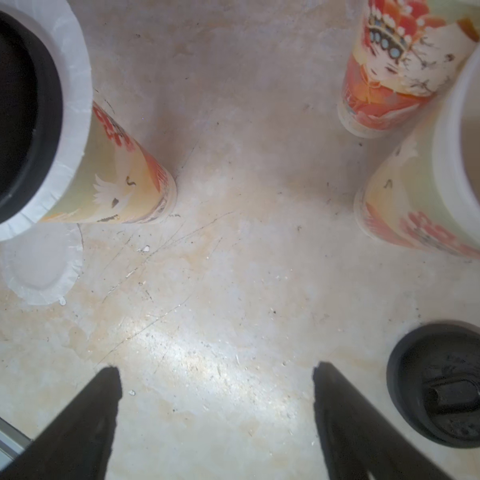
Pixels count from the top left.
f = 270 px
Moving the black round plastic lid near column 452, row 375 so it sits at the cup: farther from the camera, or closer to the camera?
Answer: closer
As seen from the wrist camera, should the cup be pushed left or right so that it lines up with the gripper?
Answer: left
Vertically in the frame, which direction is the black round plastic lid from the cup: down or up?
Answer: down
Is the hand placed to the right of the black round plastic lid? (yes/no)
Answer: no
